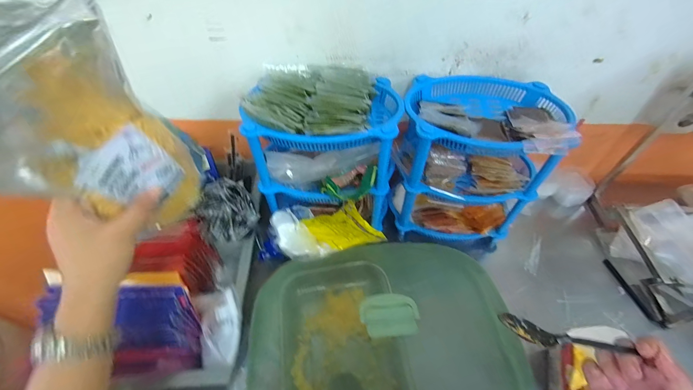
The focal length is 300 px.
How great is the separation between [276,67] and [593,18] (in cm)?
57.4

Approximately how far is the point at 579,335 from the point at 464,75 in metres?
0.506

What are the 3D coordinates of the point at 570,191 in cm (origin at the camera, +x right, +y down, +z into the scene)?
(59.1, -0.9, 78.7)

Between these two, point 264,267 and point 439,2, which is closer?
point 439,2

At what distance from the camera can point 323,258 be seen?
1.719ft

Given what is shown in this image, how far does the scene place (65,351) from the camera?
9.34 inches

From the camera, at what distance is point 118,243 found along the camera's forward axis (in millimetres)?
274

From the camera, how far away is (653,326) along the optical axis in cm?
59.6

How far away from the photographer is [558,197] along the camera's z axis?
0.796 m

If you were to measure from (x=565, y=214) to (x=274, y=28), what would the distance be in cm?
84.4

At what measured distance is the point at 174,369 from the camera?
1.386 ft

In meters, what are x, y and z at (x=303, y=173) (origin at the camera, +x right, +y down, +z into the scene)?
(-0.083, -0.041, 0.571)

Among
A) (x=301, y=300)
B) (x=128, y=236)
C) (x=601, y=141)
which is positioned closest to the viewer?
(x=128, y=236)

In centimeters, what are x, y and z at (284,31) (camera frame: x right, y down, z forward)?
(-11.5, -30.0, 55.0)

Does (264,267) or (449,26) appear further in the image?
(264,267)

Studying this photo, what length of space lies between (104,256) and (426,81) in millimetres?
564

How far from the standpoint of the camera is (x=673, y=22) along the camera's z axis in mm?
588

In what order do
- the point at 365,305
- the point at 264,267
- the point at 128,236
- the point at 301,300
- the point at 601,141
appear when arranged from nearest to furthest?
the point at 128,236, the point at 365,305, the point at 301,300, the point at 264,267, the point at 601,141

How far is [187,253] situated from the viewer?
523 millimetres

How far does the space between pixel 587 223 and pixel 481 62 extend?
0.545 m

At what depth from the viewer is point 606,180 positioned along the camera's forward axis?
76.4 cm

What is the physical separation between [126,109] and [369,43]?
43.8 centimetres

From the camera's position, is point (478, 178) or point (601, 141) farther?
point (601, 141)
